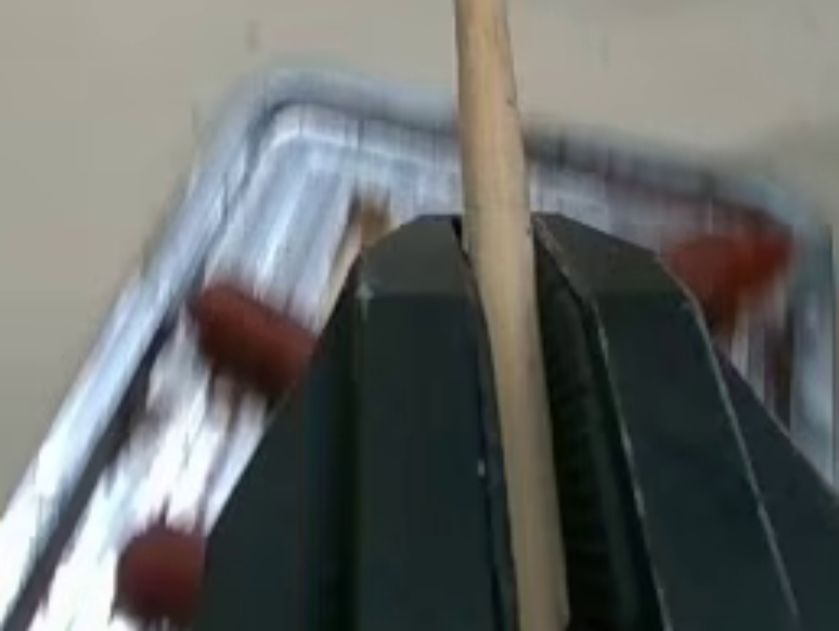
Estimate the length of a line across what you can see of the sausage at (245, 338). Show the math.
Physical size: about 1.5 cm
Edges: (227, 373), (264, 304)
Apparent size = sqrt((264 - 227)^2 + (373 - 304)^2) = 78 px
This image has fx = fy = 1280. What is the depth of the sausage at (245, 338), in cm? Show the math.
Depth = focal length * physical size / apparent size = 1280 * 1.5 / 78 = 24.6 cm
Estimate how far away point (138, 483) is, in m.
0.225
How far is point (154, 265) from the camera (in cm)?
26.0
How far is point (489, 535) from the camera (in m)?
0.063
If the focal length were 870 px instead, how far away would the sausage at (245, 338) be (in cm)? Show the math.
Depth = focal length * physical size / apparent size = 870 * 1.5 / 78 = 16.7 cm
